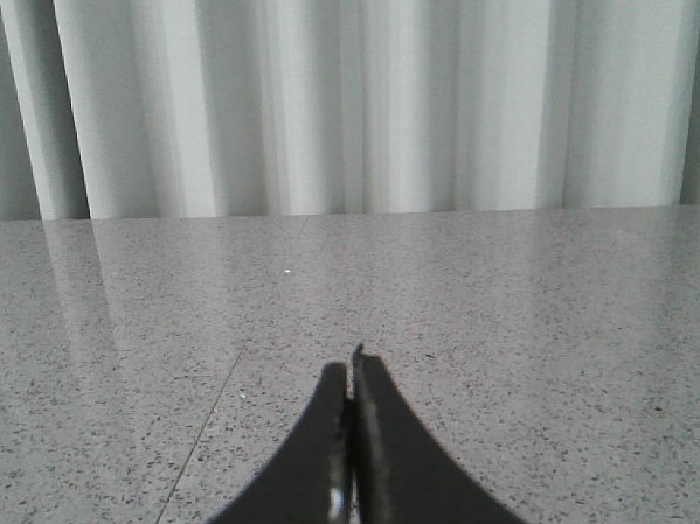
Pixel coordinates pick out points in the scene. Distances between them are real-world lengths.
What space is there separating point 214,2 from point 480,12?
299mm

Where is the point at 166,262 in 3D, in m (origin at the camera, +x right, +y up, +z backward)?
(-0.179, 0.000, -0.561)

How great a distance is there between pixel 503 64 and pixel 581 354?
0.404 meters

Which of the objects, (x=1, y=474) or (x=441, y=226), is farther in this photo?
(x=441, y=226)

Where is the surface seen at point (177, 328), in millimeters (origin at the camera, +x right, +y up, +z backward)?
(-126, -48, -419)

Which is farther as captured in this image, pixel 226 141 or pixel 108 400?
pixel 226 141

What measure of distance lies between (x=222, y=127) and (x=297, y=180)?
109 mm

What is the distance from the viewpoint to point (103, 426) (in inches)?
12.15

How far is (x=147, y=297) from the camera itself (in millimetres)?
478

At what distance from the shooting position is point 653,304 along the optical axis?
16.93 inches

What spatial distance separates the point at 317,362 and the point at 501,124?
0.434 m

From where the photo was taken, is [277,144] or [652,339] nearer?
[652,339]

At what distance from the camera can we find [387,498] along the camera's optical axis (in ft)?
0.227

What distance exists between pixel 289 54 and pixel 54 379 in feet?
1.423

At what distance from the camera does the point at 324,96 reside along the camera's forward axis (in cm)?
66.5

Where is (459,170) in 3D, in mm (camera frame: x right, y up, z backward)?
(136, 113, -710)

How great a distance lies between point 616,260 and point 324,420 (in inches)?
19.44

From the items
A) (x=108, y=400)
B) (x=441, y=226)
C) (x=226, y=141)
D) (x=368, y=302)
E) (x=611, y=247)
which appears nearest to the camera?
(x=108, y=400)

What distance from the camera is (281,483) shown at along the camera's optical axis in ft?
0.240

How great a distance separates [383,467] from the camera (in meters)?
0.077

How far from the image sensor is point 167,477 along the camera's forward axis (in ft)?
0.883

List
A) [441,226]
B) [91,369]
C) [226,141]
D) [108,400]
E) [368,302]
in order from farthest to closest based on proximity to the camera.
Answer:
[226,141]
[441,226]
[368,302]
[91,369]
[108,400]

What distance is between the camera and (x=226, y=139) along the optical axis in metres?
0.694
